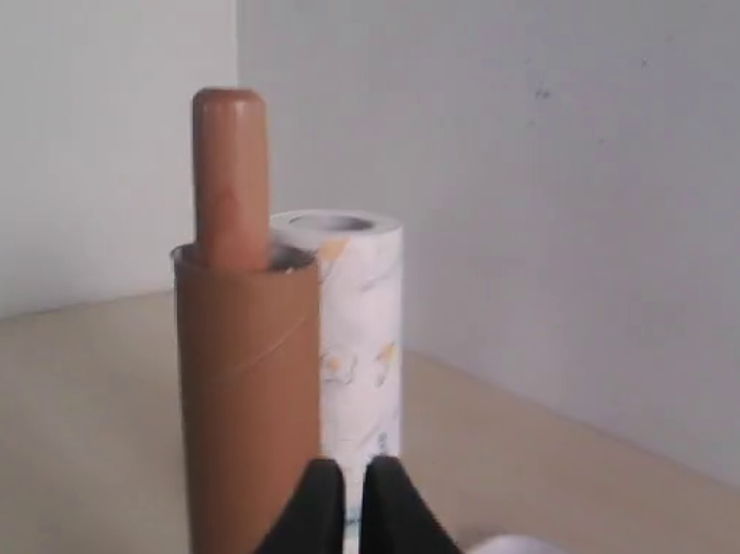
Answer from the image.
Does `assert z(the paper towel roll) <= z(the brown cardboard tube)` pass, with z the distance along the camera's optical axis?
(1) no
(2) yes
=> 1
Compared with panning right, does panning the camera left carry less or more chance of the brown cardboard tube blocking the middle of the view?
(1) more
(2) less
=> 1
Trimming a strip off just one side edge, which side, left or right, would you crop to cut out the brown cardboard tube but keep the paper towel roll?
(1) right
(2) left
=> 2
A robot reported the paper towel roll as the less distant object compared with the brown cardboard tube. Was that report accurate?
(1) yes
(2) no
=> 2
